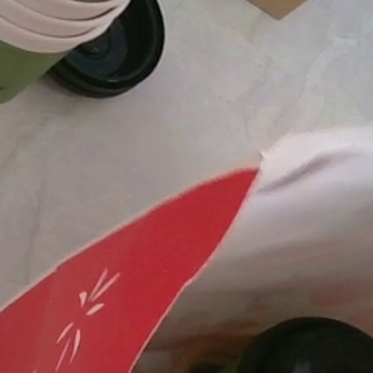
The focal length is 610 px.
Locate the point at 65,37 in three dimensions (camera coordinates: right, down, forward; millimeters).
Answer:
(-54, -66, 273)

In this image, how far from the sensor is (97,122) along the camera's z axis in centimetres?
40.4

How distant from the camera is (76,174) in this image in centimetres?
38.3

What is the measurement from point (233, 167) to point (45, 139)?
149 millimetres

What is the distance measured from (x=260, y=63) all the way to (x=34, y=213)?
24.1 centimetres

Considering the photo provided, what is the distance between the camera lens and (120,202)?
0.397 m

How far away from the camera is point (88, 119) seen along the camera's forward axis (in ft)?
1.312

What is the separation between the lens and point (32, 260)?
1.147ft

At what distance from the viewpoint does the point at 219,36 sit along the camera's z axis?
492mm

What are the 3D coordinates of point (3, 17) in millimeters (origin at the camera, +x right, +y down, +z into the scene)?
(-78, -72, 256)

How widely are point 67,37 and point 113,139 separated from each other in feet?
0.453

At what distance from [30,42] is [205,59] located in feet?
0.736

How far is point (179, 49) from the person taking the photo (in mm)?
464

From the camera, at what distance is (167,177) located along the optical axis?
42.4 centimetres

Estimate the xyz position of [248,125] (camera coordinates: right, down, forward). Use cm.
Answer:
(4.6, -4.6, 48.3)

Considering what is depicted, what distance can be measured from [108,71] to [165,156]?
0.071 metres

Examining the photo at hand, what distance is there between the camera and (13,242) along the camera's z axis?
1.133 ft
